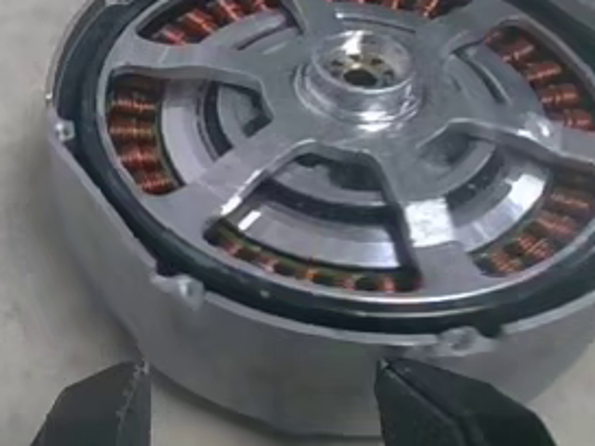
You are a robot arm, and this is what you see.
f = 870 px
Let me know the depth of pixel [215, 342]. Round it. -> 11 centimeters
I'm wondering how far pixel [576, 29] is from pixel [252, 180]. Round it. -> 6 centimeters
the depth at pixel [287, 180]? Round it. -> 12 centimeters
